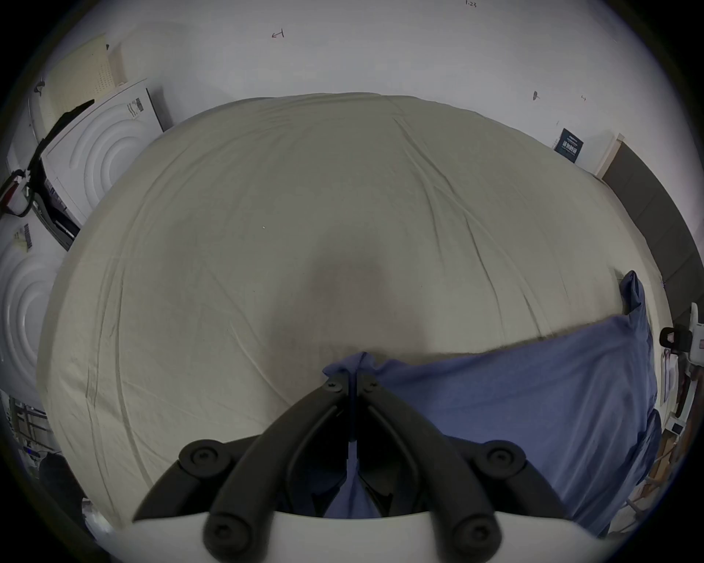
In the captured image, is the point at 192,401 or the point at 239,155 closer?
the point at 192,401

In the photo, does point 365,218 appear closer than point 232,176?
Yes

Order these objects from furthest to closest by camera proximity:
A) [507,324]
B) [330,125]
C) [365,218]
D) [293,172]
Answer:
[330,125]
[293,172]
[365,218]
[507,324]

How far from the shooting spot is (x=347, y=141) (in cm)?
24.1

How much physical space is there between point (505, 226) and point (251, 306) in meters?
0.241

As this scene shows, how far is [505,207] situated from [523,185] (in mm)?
108

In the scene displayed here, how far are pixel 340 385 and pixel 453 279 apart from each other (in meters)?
0.107

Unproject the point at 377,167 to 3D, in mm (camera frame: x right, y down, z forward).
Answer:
(27, -126, 206)

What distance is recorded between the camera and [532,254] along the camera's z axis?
15.6cm

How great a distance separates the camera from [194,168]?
0.228 meters

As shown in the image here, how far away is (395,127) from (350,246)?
0.890ft

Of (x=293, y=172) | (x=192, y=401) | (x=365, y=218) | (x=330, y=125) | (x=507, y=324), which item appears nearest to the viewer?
(x=192, y=401)

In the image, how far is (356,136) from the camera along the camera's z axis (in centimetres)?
25.1

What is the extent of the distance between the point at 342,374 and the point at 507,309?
12.9cm

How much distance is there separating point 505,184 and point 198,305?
1.211ft

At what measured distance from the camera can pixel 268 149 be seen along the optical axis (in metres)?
0.235

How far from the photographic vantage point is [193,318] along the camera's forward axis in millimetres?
124

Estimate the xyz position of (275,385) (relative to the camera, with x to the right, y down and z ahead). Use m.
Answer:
(-0.045, 0.060, 0.107)

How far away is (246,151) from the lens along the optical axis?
23.7 cm

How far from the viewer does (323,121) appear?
0.948 feet

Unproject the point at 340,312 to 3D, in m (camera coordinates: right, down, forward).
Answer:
(-0.007, 0.019, 0.129)

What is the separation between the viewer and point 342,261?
146mm

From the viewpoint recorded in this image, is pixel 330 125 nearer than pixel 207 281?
No
